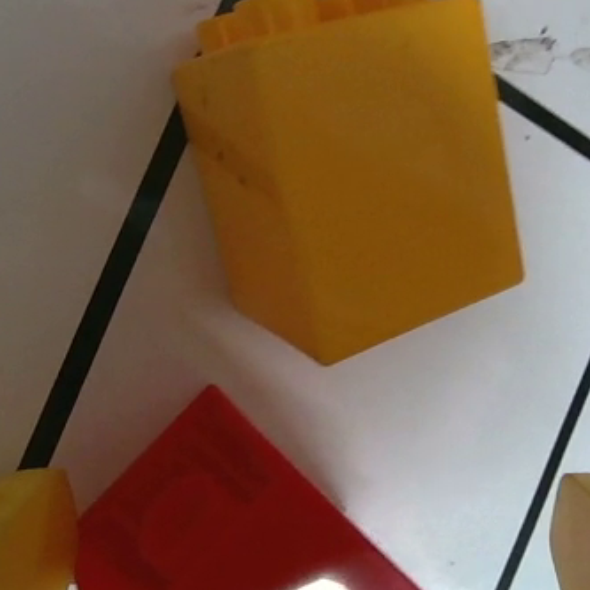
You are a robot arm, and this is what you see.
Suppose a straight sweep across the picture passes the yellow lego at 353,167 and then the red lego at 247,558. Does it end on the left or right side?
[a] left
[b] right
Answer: [a] left
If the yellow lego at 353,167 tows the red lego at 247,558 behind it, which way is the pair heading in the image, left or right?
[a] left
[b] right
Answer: [b] right
